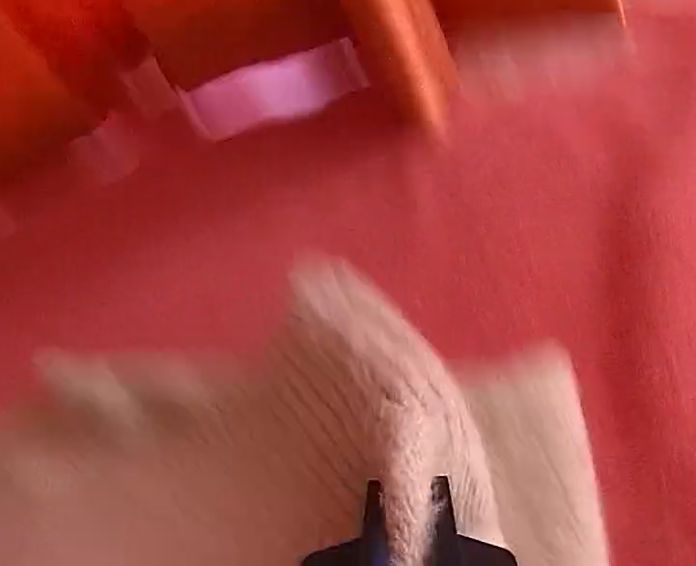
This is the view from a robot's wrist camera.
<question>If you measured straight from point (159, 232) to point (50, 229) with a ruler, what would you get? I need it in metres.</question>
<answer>0.123</answer>
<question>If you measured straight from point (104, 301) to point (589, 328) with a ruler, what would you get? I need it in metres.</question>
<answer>0.243</answer>
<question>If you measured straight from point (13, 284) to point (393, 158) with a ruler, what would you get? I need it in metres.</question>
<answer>0.269</answer>
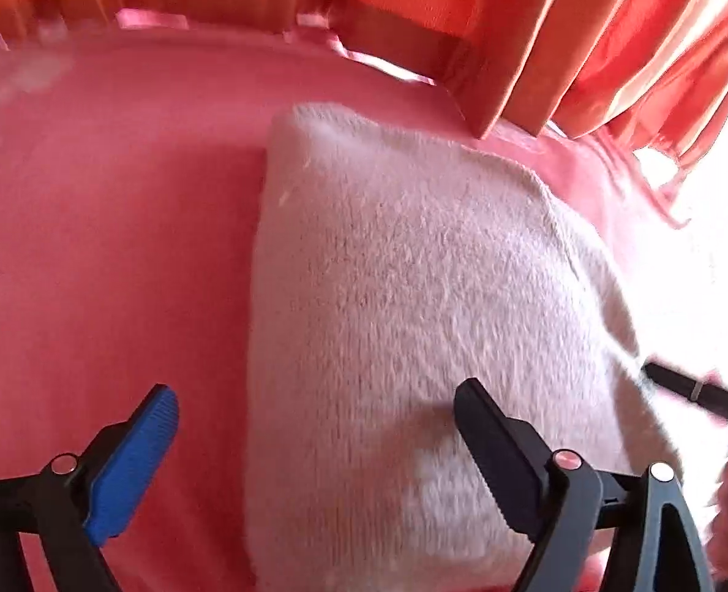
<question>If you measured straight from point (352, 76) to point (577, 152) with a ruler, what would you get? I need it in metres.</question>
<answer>0.378</answer>
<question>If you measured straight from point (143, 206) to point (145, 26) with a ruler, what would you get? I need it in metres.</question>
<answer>0.290</answer>
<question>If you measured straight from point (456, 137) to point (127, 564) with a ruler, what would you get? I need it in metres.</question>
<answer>0.435</answer>
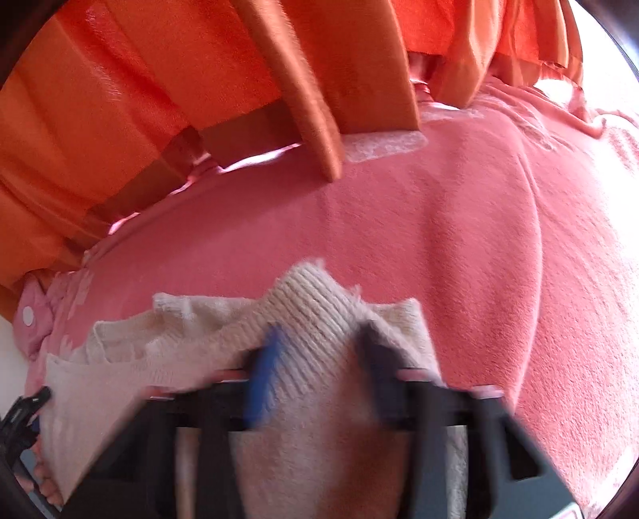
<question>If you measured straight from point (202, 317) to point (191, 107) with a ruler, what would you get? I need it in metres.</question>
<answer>0.275</answer>
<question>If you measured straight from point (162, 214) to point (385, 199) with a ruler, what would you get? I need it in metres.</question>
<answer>0.311</answer>
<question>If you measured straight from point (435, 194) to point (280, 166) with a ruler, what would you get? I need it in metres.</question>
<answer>0.182</answer>
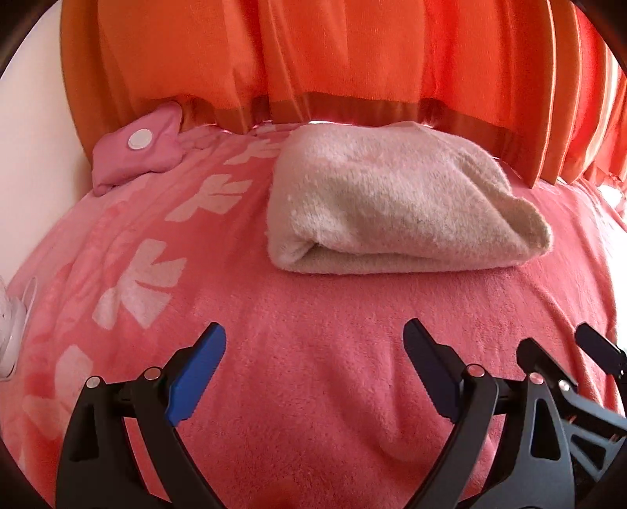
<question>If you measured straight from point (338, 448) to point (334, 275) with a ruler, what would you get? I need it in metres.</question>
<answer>0.120</answer>
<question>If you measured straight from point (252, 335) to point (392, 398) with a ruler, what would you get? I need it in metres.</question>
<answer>0.094</answer>
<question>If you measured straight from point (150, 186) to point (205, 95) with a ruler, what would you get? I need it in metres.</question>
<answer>0.190</answer>
